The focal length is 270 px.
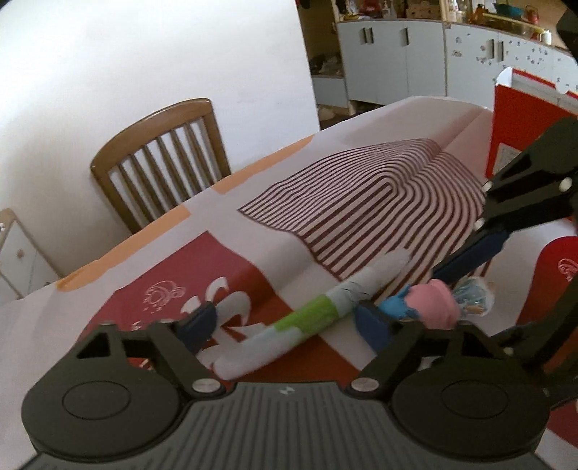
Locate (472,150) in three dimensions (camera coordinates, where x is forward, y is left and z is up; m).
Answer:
(0.267, -0.235, 0.113)

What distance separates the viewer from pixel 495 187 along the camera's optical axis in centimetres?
12.6

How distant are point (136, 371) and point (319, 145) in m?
0.330

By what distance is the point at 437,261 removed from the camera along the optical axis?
16.8 centimetres

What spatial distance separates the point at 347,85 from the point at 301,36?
4.913ft

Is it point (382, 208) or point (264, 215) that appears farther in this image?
point (264, 215)

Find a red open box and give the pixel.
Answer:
(524, 119)

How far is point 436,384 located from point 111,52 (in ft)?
3.146

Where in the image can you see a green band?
(311, 313)

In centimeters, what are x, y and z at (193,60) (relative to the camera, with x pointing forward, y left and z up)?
(72.7, 31.1, 60.7)

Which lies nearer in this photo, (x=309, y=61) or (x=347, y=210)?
(x=347, y=210)

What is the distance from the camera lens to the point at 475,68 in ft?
4.012

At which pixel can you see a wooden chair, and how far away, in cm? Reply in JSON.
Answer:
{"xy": [163, 156], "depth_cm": 81.3}

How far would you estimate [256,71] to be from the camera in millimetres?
896

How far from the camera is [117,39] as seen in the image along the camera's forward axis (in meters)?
0.527

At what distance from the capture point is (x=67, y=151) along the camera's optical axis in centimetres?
59.2

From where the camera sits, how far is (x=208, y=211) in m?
0.274

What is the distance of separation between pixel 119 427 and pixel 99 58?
924mm

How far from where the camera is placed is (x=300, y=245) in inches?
7.54

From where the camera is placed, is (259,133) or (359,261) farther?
(259,133)
